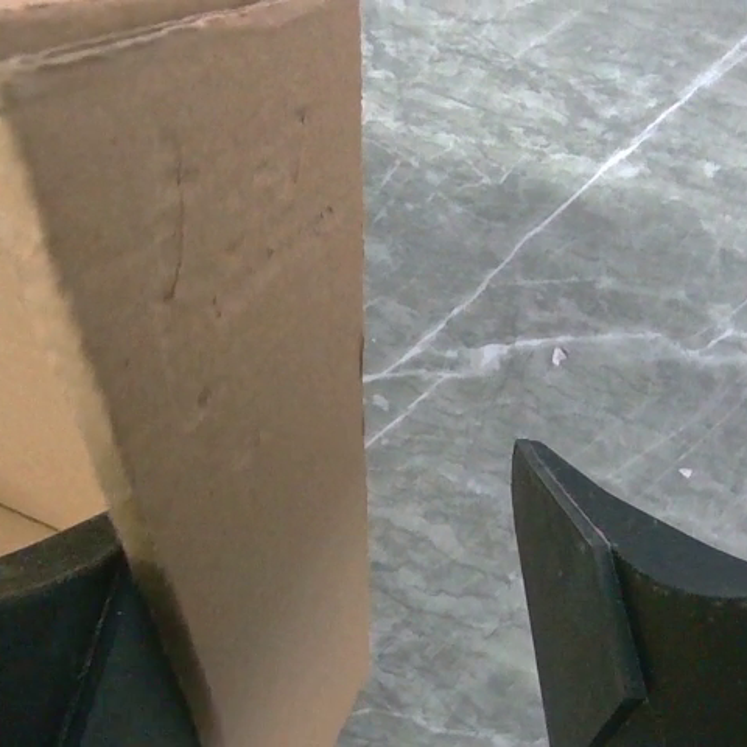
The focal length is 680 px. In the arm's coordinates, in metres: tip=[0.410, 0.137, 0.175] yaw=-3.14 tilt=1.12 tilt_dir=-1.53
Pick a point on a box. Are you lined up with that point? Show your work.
Box: pixel (53, 178)
Where the gripper would land if lowered vertically: (431, 501)
Gap right in the picture ≈ -0.017 m
Gap up in the picture ≈ 0.011 m
Picture right, in the arm's axes = (cos(yaw), sin(yaw)) = (cos(-3.14), sin(-3.14)) = (-1.000, -0.002)
Picture up, in the arm's axes = (-sin(yaw), cos(yaw)) = (0.002, -1.000)
Move = gap right · picture right + gap up · picture up = -0.017 · (-1.000, -0.002) + 0.011 · (0.002, -1.000) = (0.017, -0.011) m
New position = tip + move = (0.410, 0.137) + (0.017, -0.011) = (0.427, 0.126) m
Length of the move = √(0.017² + (-0.011)²) = 0.02025 m
Lined up (within 0.02 m)? 0.02025 ≥ 0.02, so no
